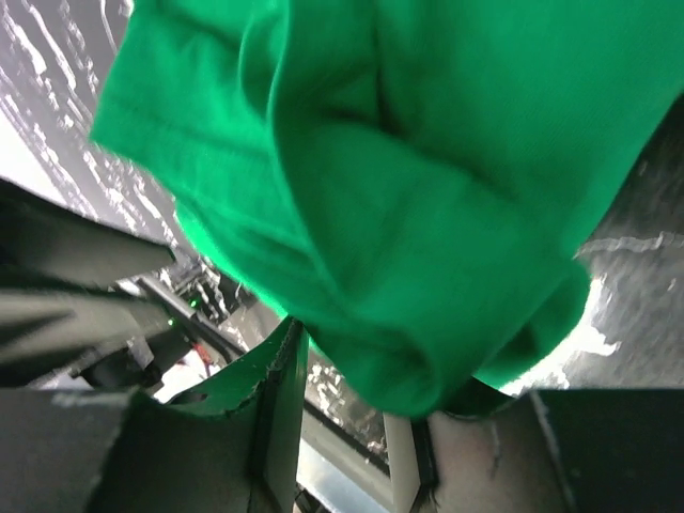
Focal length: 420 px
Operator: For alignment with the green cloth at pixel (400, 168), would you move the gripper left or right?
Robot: Right
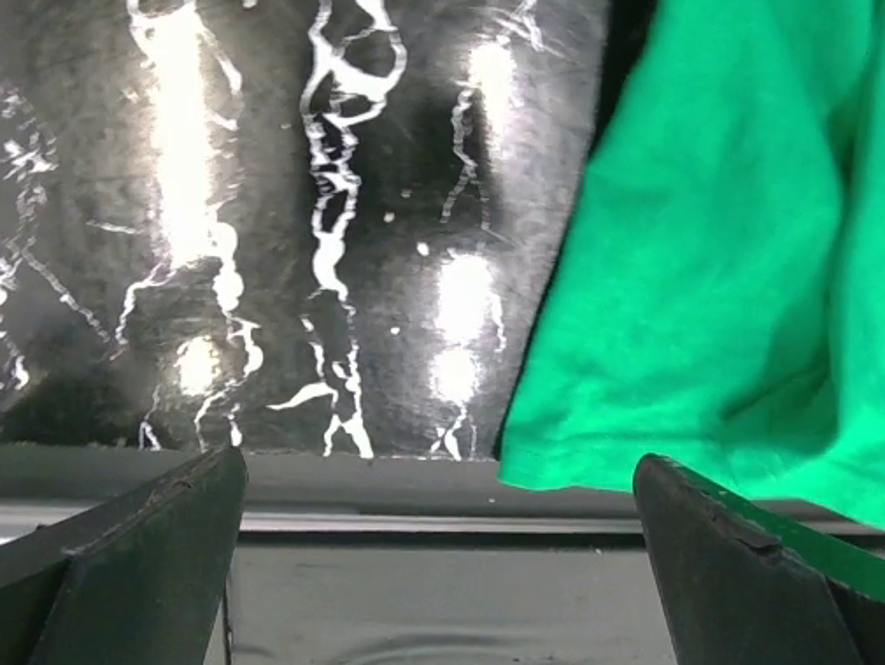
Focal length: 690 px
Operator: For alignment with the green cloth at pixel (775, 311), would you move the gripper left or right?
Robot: Right
